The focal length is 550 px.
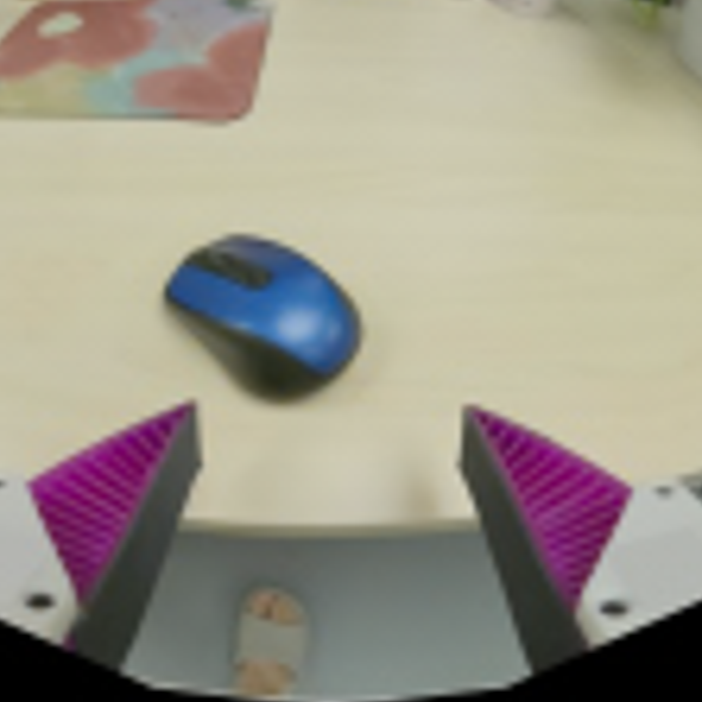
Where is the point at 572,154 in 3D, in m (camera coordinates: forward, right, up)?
(0.356, 0.161, 0.132)

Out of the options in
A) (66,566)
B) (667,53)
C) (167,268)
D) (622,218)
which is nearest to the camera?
(66,566)

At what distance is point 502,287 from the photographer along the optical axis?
0.29m

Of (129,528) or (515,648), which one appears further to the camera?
(515,648)

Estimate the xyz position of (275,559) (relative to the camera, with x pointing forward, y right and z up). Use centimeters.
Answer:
(92.5, -12.6, -37.7)

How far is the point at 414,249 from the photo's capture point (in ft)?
0.96

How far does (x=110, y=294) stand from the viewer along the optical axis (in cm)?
25.7

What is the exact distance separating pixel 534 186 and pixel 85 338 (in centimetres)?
28.0

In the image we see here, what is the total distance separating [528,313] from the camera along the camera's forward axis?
28.0cm

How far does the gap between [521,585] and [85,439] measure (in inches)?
7.34

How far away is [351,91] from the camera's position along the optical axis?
0.37m

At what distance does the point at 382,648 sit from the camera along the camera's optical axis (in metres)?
0.86

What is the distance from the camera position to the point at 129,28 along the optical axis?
1.274 feet

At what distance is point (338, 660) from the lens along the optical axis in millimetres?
839

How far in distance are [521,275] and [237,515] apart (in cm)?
19.1

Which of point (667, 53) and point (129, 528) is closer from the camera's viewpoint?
point (129, 528)

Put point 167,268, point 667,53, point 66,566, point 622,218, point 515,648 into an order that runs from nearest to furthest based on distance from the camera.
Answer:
point 66,566 → point 167,268 → point 622,218 → point 667,53 → point 515,648

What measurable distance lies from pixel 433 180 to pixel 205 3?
0.29 m

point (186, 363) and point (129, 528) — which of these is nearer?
point (129, 528)

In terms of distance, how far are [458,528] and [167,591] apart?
81.4cm

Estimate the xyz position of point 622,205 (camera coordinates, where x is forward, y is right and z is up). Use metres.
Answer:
(0.333, 0.185, 0.088)

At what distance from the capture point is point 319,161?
324 millimetres

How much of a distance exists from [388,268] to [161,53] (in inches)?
10.34
